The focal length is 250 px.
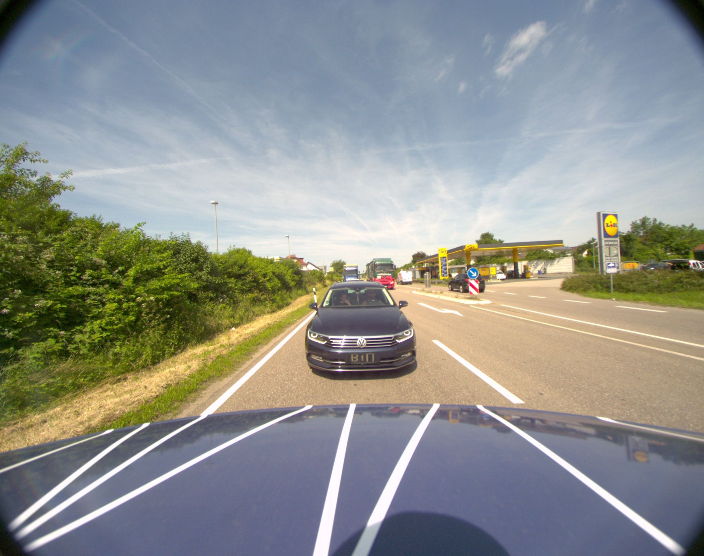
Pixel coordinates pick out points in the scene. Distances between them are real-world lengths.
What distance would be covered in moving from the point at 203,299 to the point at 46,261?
191 inches

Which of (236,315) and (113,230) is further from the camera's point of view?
(236,315)

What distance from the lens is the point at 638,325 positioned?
7.41 m

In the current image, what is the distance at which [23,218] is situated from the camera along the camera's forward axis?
6519 mm

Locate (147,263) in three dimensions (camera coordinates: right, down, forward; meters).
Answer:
(-6.15, -0.51, 7.38)

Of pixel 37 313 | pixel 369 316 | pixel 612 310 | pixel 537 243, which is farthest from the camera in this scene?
pixel 537 243

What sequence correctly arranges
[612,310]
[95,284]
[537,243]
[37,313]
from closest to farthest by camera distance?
[37,313], [95,284], [612,310], [537,243]

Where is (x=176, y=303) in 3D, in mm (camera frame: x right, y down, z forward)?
(-5603, 736, 7848)

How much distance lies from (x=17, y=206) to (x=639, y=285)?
25.8 metres

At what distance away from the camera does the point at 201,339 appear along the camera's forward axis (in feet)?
27.2

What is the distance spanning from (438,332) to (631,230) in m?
80.7

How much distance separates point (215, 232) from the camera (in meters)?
22.4

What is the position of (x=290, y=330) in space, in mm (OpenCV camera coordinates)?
(-2108, 1668, 8249)

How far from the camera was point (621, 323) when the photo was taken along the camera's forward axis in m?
7.73

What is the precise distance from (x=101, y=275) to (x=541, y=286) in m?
32.6

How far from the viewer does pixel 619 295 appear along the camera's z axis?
1414cm

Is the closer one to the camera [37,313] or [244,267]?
[37,313]

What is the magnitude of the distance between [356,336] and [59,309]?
6651 millimetres

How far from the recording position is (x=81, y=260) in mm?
6288

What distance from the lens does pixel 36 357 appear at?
439 centimetres

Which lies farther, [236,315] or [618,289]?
[618,289]

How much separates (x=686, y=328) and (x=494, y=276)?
33460 mm

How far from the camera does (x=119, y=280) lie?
6942 mm
